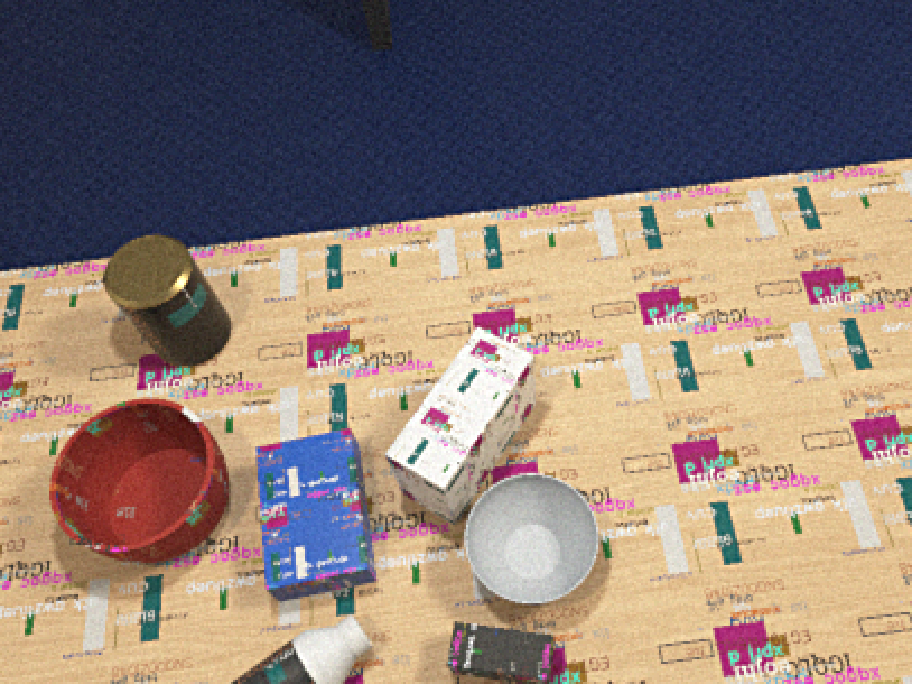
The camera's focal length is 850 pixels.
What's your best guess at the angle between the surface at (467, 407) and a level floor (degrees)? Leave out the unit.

0

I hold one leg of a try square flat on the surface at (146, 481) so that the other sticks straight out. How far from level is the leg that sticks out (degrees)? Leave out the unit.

90

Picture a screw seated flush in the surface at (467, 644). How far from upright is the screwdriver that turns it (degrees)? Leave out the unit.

0

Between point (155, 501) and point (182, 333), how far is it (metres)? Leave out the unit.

0.15

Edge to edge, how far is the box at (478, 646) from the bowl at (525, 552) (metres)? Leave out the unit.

0.02

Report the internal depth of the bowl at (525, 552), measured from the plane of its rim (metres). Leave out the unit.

0.04

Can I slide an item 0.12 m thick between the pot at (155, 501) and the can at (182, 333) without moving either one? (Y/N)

N.

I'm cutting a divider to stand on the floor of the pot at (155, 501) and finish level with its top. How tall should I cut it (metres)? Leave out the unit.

0.07

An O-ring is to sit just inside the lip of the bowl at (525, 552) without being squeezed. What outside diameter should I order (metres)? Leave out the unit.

0.10

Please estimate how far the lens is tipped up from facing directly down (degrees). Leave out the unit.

31

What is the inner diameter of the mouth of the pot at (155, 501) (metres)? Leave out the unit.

0.12

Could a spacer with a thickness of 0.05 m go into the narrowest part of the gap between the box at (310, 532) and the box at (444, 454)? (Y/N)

N.

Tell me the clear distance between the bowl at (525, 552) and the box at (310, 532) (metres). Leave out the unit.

0.08

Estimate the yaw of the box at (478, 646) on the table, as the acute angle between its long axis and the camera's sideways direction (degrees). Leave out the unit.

10

